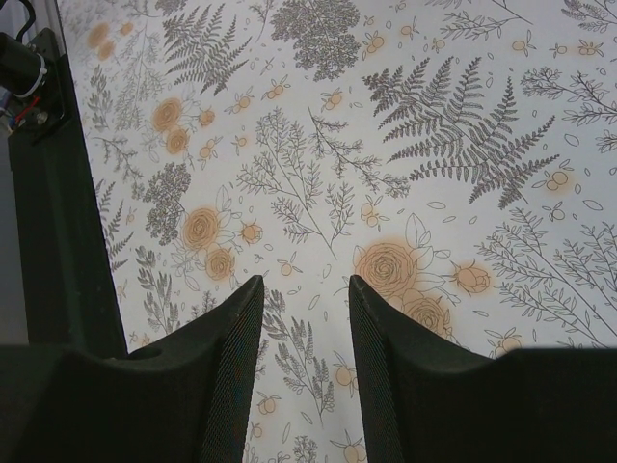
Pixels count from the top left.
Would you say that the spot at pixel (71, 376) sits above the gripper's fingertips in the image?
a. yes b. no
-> b.
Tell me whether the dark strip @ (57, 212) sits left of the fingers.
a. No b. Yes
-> b.
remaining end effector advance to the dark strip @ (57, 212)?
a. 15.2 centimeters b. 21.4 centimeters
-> b.
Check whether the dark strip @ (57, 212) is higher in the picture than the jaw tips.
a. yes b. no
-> a.
